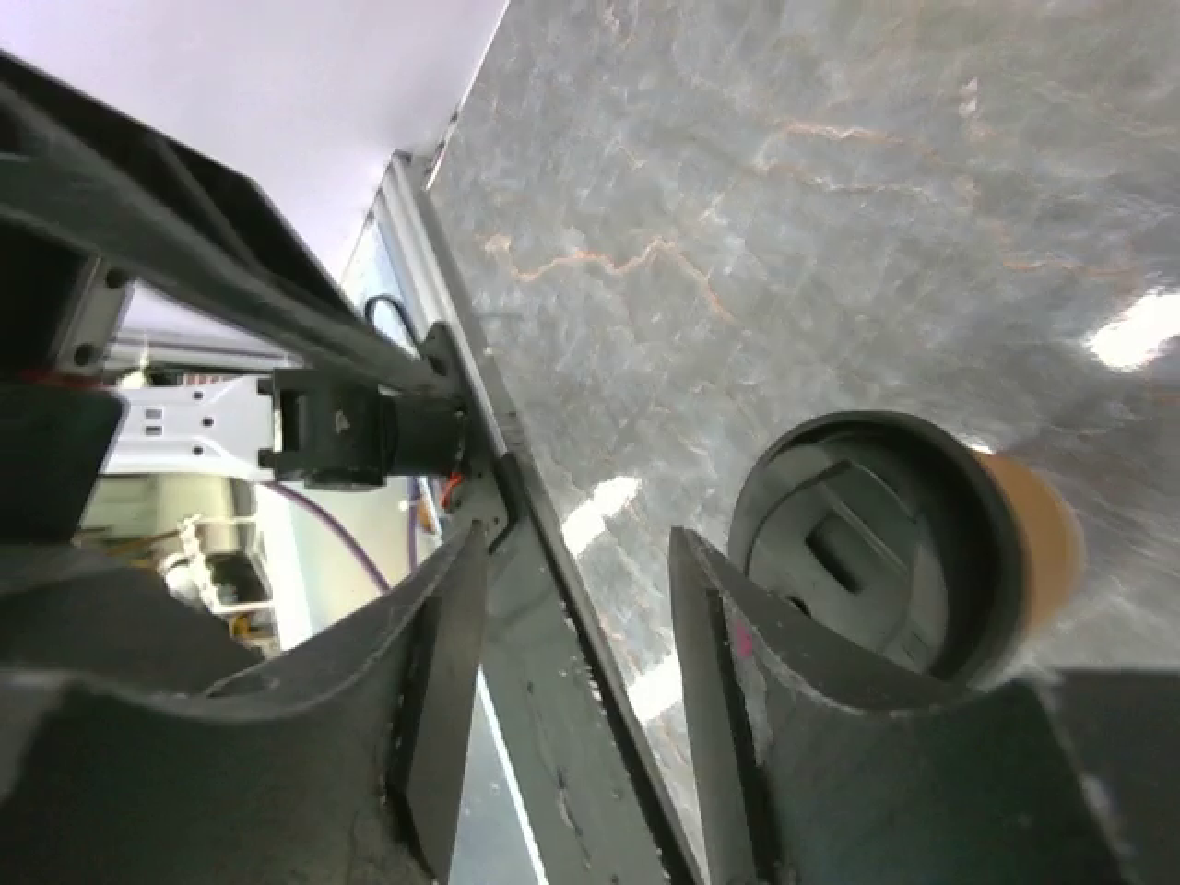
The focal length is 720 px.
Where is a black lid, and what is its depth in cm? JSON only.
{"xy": [874, 520], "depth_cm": 18.7}
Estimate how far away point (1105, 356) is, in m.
0.24
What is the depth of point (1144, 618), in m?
0.23
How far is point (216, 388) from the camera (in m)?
0.45
